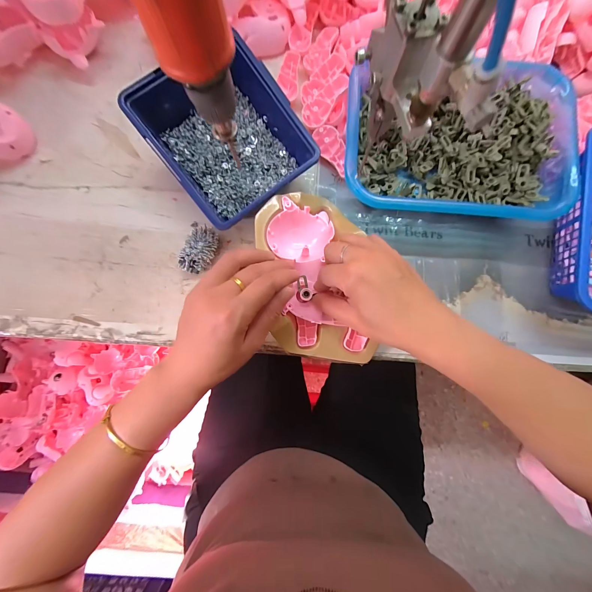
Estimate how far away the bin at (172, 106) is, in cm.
29.1
